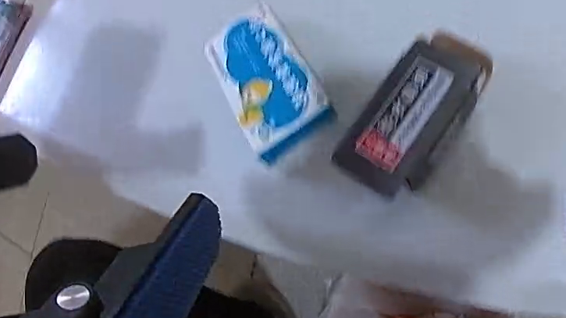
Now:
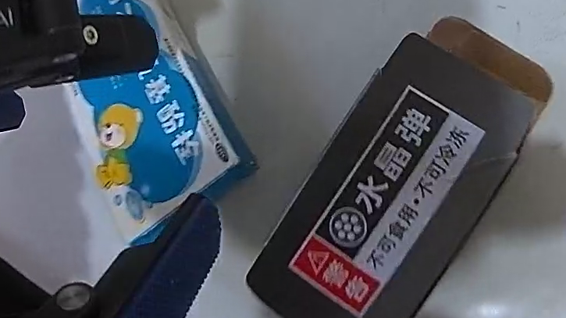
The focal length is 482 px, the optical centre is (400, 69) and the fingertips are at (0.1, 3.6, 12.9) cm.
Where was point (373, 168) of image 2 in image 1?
[400, 95]
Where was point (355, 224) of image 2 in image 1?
[390, 123]
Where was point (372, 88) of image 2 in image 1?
[400, 59]
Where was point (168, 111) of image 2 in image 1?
[289, 81]
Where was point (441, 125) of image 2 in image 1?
[434, 73]
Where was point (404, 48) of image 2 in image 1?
[416, 44]
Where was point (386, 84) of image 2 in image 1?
[407, 59]
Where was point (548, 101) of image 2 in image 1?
[491, 70]
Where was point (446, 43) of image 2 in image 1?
[439, 42]
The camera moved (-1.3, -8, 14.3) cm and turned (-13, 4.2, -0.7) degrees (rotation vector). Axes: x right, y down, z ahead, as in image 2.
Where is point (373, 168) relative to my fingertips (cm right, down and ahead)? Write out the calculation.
Same point in image 1: (400, 95)
Lens distortion: small
With the camera's turn undone = (400, 95) rotated by (13, -4.2, 0.7) degrees = (365, -16)
Disparity in y = -16 − 168 = -184 px
Pixels from centre = -16 − 69 = -85 px
Depth = (focal length × move down − pixels from centre × move ahead) / disparity = (482 × (-8) − (-85) × 14.3) / (-184) = (-3856 − (-1215.5)) / (-184) = -2640.5 / (-184) = 14.4 cm
Right of the camera = (x − centre x) × depth / focal length = (373 − 400) × 14.4 / 482 = -0.8 cm
Down from the camera = (y − centre y) × depth / focal length = (168 − 69) × 14.4 / 482 = 3.0 cm
Offset = (right, down, depth) − fingertips = (-0.8, 3.0, 14.4) − (0.1, 3.6, 12.9) = (-0.9, -0.6, 1.5) cm
Is that point where the fingertips would close? no
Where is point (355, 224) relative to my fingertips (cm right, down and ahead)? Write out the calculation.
Same point in image 1: (390, 123)
Lens distortion: small
With the camera's turn undone = (390, 123) rotated by (13, -4.2, 0.7) degrees = (354, 13)
Disparity in y = 13 − 224 = -211 px
Pixels from centre = 13 − 69 = -56 px
Depth = (focal length × move down − pixels from centre × move ahead) / disparity = (482 × (-8) − (-56) × 14.3) / (-211) = (-3856 − (-800.8)) / (-211) = -3055.2 / (-211) = 14.5 cm
Right of the camera = (x − centre x) × depth / focal length = (355 − 400) × 14.5 / 482 = -1.4 cm
Down from the camera = (y − centre y) × depth / focal length = (224 − 69) × 14.5 / 482 = 4.7 cm
Offset = (right, down, depth) − fingertips = (-1.4, 4.7, 14.5) − (0.1, 3.6, 12.9) = (-1.5, 1.1, 1.6) cm
Is that point where the fingertips would close? maybe
